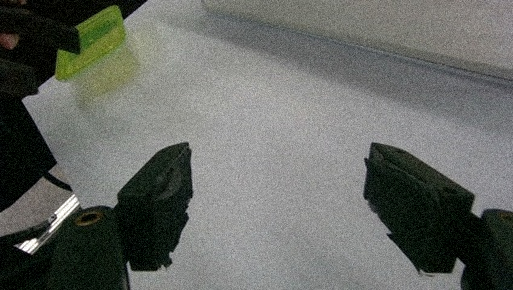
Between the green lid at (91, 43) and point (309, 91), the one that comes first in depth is point (309, 91).
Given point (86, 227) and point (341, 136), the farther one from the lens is point (341, 136).
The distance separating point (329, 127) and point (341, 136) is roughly 14 mm.
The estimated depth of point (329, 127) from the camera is 229 mm.
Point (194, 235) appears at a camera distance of 215 mm.
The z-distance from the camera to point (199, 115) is 290 mm.
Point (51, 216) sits 1222 mm from the camera.
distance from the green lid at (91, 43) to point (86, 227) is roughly 456 mm
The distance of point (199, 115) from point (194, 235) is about 131 mm.
